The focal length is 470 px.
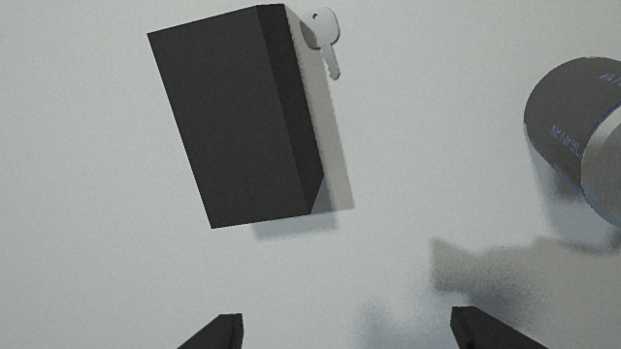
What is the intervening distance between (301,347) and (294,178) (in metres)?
0.205

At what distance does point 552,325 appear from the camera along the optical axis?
0.373 m

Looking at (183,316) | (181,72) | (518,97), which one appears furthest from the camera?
(183,316)

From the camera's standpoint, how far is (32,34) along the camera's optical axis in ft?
1.159

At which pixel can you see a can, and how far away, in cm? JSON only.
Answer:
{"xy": [581, 129], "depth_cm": 22.8}

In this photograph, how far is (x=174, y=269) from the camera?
41.1 cm

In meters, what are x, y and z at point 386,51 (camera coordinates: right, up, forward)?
(0.052, 0.084, 0.319)

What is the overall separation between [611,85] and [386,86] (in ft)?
0.449

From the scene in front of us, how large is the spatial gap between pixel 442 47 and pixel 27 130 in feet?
1.094

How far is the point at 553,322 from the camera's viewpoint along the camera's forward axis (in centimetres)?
37.2

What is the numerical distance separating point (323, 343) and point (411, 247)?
12.5 cm

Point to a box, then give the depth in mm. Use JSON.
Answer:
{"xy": [242, 114], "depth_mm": 275}

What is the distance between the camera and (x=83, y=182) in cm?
39.3

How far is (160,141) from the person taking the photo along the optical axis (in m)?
0.369

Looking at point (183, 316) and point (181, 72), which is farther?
point (183, 316)

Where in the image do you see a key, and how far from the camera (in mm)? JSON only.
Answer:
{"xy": [321, 34], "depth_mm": 317}

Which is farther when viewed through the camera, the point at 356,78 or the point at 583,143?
the point at 356,78

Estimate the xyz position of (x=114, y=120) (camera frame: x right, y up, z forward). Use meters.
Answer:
(-0.155, 0.043, 0.368)

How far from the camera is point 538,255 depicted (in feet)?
1.162

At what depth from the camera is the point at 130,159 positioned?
1.242 ft
